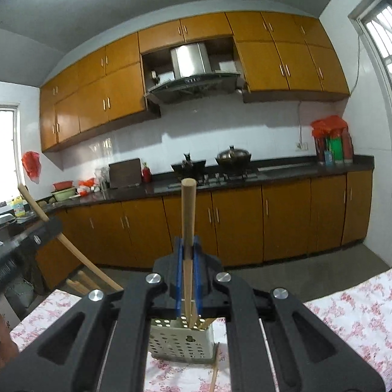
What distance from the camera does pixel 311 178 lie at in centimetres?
123.6

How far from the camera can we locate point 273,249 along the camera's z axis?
141.5cm

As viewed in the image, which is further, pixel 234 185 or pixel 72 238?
pixel 72 238

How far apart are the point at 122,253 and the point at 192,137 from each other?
137.8cm

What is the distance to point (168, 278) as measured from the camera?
3.20 inches

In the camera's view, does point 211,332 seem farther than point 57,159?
No

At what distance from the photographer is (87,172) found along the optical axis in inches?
84.59

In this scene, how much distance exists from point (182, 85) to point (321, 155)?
150.2cm

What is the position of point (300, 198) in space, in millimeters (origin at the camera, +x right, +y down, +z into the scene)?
(816, 19, 1283)

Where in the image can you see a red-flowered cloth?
(369, 316)

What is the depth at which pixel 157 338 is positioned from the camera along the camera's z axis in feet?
0.780

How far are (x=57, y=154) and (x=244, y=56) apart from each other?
2.644 meters

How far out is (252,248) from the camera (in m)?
1.443

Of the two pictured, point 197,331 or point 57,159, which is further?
point 57,159

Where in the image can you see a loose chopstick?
(214,371)

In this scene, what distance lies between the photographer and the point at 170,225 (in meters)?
1.484

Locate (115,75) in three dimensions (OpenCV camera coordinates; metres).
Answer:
(-0.788, -1.219, 1.439)

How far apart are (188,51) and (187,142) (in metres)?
0.972

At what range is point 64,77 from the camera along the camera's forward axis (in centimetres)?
150.1

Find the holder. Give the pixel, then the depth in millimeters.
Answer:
(182, 343), 233 millimeters
